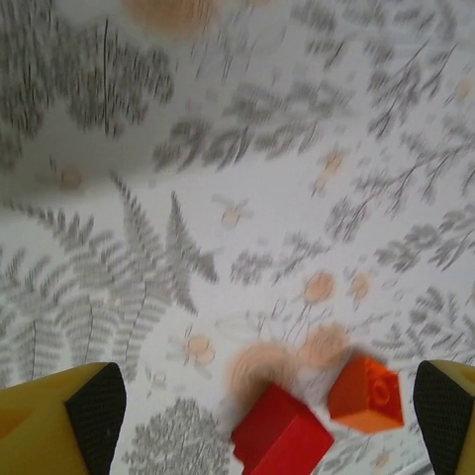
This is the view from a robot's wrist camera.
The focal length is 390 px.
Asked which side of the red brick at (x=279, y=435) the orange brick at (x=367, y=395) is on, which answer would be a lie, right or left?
Left
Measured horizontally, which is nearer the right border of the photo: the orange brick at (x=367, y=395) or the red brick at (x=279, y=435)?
The orange brick
